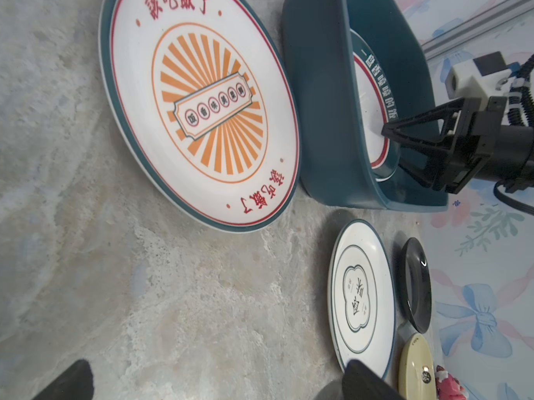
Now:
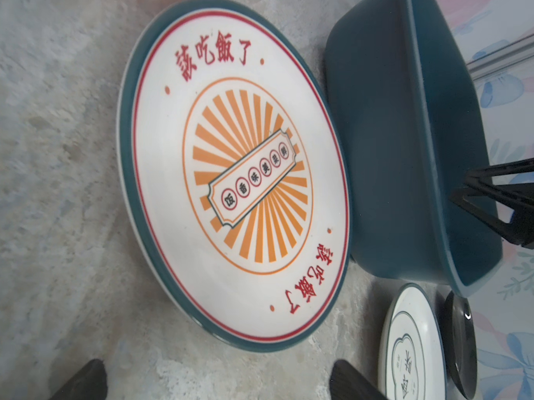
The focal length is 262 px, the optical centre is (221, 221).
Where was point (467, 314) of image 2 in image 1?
[423, 262]
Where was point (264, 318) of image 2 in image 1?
[221, 210]
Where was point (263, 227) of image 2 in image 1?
[221, 146]
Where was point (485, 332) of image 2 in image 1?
[444, 287]
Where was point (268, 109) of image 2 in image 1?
[226, 54]
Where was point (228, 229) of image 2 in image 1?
[191, 140]
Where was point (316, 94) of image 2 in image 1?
[270, 48]
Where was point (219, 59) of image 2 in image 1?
[181, 6]
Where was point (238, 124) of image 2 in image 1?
[199, 61]
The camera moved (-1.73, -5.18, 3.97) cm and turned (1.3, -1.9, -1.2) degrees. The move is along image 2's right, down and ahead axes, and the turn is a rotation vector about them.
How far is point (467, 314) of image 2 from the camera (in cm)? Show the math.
Same point in image 1: (423, 262)
Lens distortion: small, but non-square pixels can throw off triangulation
Depth by eye: about 42.9 cm
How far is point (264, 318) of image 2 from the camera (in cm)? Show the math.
Same point in image 1: (221, 210)
Lens distortion: small, but non-square pixels can throw off triangulation
Depth by eye: about 14.3 cm
